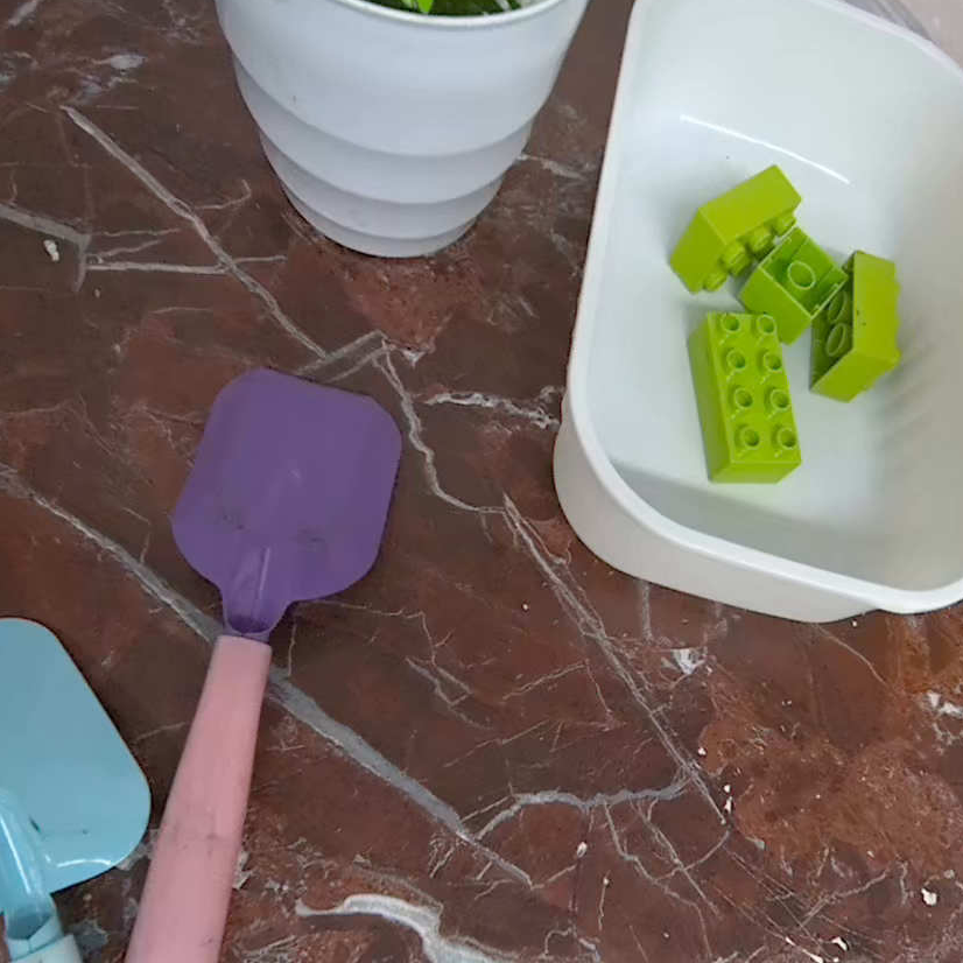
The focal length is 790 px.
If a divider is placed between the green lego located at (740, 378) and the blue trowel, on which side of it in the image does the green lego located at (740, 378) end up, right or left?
right
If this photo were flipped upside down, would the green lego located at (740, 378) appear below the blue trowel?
yes
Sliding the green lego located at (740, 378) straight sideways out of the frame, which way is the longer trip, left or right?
left
